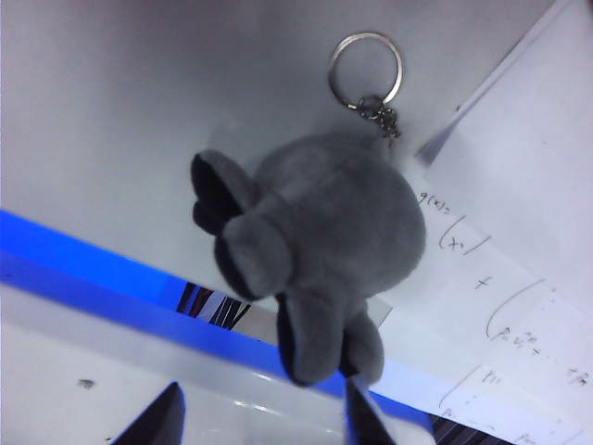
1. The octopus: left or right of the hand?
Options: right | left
right
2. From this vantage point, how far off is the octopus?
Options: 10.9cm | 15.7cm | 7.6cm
10.9cm
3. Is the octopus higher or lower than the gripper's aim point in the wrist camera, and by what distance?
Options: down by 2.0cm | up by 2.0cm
up by 2.0cm
